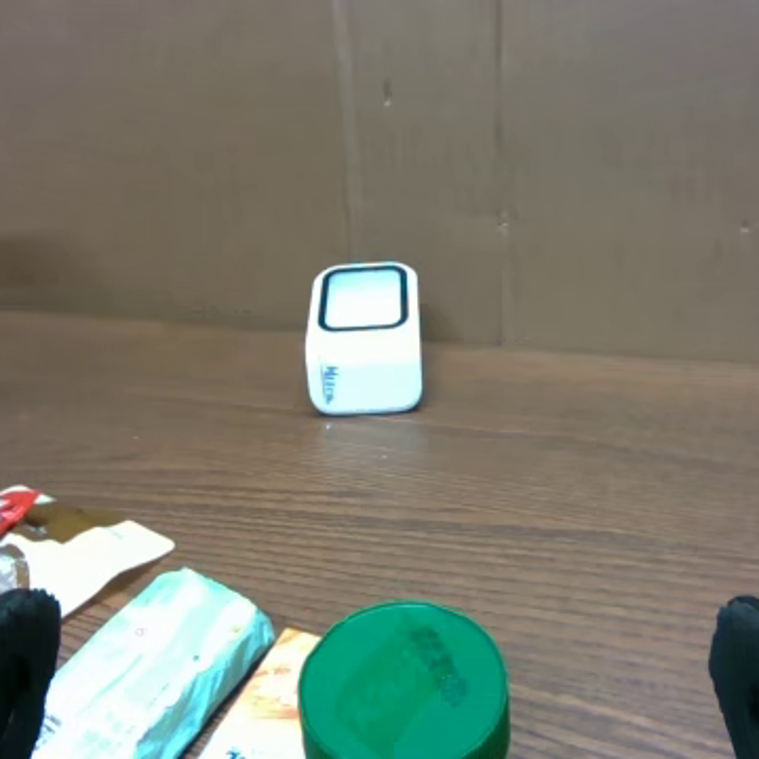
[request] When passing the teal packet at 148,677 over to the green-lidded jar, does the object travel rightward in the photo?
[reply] Yes.
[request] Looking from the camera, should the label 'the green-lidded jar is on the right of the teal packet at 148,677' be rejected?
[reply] No.
